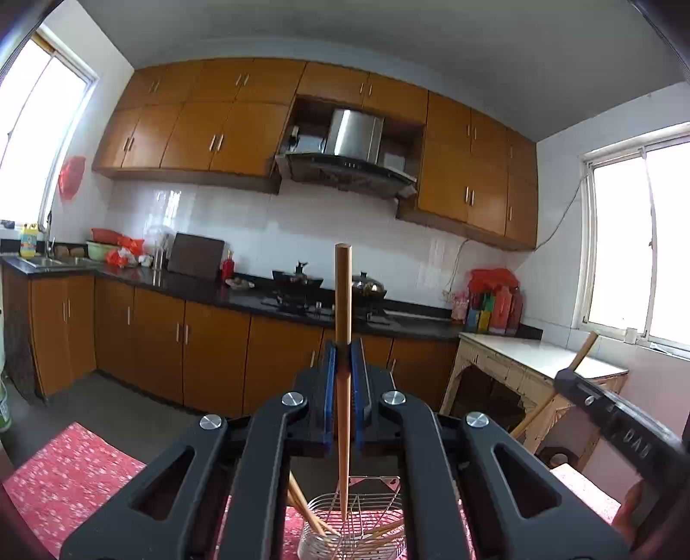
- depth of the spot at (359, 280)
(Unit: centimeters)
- 156.0 cm
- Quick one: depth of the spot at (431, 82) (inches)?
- 59.7 in
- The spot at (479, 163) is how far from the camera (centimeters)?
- 159.5 cm
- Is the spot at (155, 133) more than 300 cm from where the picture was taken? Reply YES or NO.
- NO
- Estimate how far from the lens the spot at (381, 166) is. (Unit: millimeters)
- 1427 mm
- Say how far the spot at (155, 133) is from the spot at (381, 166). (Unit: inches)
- 62.4 in
